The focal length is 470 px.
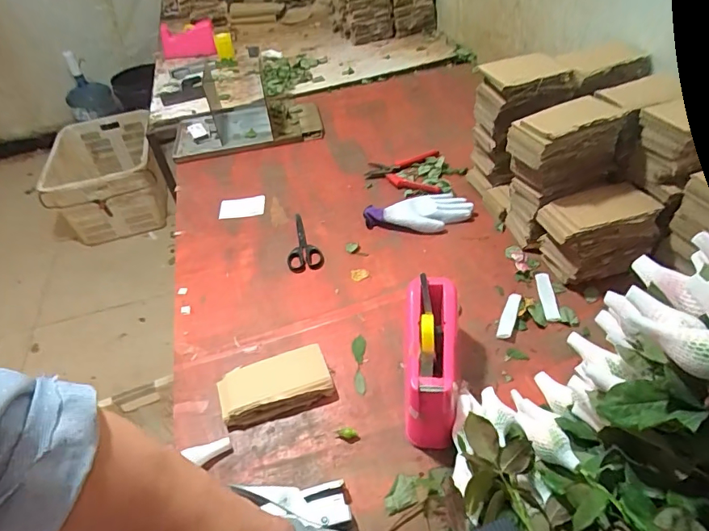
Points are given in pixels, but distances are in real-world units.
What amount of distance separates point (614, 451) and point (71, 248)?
2405 mm

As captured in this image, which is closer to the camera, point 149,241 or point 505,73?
point 505,73

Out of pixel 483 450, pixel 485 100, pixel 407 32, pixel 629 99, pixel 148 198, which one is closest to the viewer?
pixel 483 450

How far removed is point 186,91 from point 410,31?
0.82 m

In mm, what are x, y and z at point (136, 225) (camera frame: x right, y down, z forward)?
(-1013, -185, 2173)

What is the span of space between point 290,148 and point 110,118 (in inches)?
58.06

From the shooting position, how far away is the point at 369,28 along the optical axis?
1.64 meters

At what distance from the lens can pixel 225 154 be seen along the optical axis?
1.15m

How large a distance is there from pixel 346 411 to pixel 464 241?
402mm

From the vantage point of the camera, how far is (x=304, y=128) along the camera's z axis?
3.971ft

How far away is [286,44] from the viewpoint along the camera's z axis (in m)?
1.83

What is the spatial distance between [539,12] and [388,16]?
71.9cm

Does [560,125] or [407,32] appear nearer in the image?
[560,125]

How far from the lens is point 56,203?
201.8 centimetres

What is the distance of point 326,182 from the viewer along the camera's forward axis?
1048mm

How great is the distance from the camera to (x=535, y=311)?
0.72 m

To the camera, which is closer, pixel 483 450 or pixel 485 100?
pixel 483 450

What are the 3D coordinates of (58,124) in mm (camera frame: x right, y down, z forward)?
(-1549, -737, 2452)

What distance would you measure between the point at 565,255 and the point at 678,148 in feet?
0.71

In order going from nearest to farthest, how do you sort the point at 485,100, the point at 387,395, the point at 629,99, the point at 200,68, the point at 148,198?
the point at 387,395
the point at 629,99
the point at 485,100
the point at 200,68
the point at 148,198

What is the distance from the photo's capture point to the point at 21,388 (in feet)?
0.97

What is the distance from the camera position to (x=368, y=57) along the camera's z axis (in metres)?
1.60

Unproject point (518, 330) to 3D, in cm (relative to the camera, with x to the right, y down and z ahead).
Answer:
(24.5, 9.8, 70.3)
